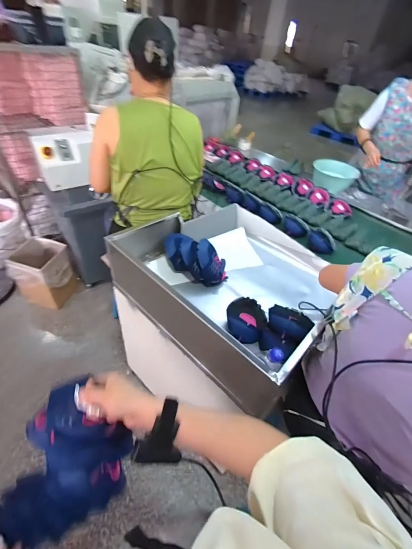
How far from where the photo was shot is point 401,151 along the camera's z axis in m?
1.727

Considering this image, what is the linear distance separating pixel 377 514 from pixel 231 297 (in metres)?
0.789

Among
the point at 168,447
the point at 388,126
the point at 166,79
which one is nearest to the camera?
the point at 168,447

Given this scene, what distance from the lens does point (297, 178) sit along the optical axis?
6.228ft

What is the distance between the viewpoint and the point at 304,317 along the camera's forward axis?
0.938 m

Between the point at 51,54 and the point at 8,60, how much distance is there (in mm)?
308

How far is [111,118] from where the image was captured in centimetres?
94.6

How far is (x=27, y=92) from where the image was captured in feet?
5.960

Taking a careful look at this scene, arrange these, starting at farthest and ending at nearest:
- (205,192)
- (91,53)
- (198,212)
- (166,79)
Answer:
(91,53)
(205,192)
(198,212)
(166,79)

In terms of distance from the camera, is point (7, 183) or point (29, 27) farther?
point (7, 183)

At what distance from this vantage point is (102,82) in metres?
1.671

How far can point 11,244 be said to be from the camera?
204.7cm

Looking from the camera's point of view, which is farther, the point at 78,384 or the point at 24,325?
the point at 24,325

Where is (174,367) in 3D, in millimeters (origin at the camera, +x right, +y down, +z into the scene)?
(-144, 422, 1204)

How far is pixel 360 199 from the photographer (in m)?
1.874

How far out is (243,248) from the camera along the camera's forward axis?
127.3 cm

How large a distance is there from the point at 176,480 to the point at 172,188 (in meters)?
1.297

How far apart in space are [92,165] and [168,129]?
324 millimetres

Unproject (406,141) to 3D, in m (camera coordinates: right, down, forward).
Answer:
(1.262, -0.839, 1.676)

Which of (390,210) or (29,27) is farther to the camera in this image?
(390,210)

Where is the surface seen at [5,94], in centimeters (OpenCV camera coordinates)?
(-130.7, -117.8, 174.0)

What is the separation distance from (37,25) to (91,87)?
13.69 inches

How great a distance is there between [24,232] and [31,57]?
43.43 inches
